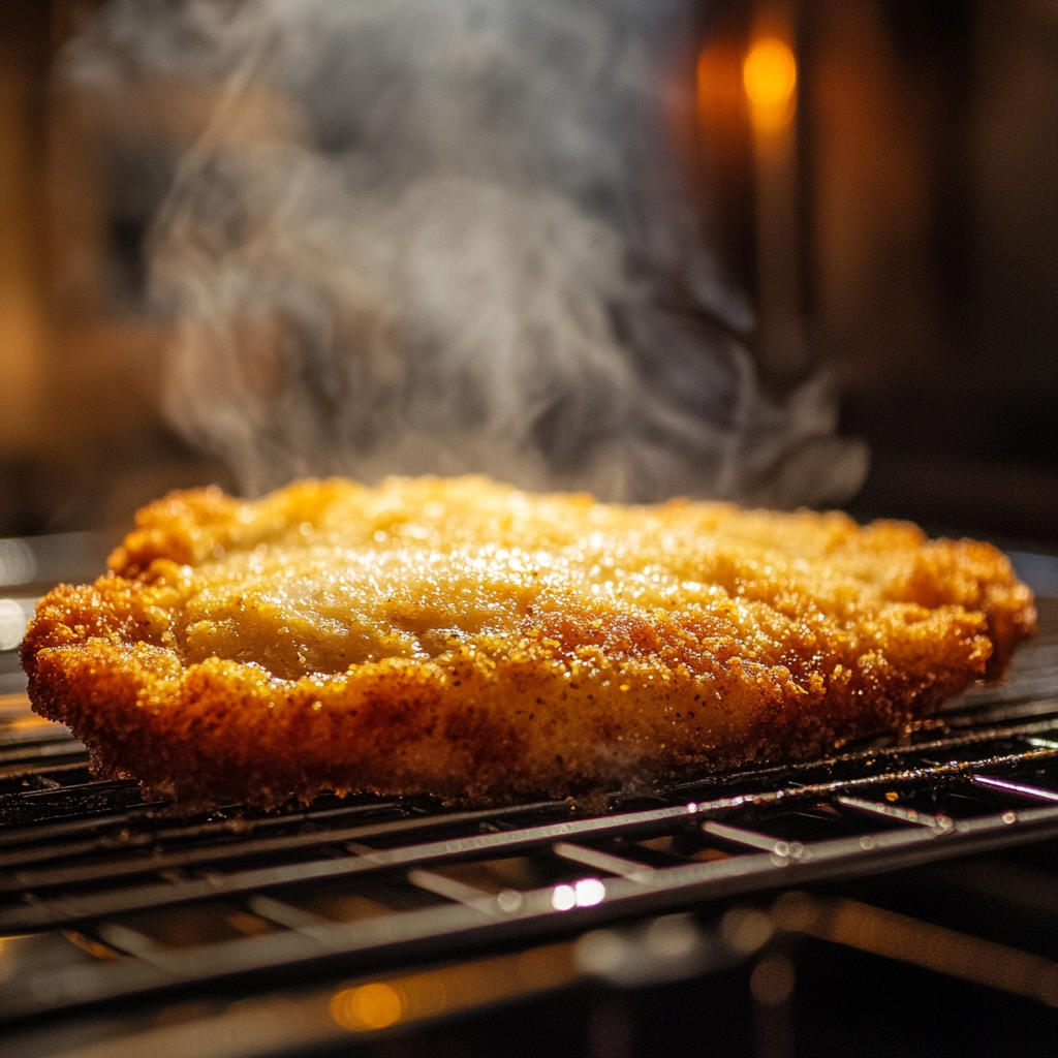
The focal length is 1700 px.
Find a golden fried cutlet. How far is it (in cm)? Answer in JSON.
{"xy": [503, 641], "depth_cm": 27.9}
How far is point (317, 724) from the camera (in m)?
0.270
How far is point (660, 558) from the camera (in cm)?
30.6
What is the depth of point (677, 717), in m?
0.277
